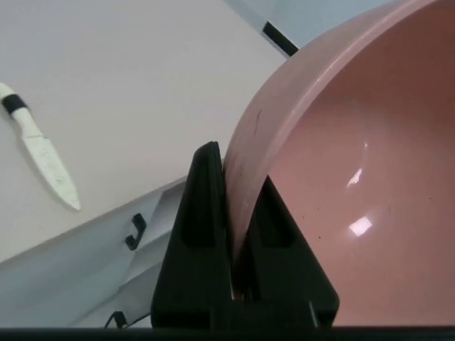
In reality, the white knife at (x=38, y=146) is 28 millimeters wide.
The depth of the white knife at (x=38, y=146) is 369 millimeters.
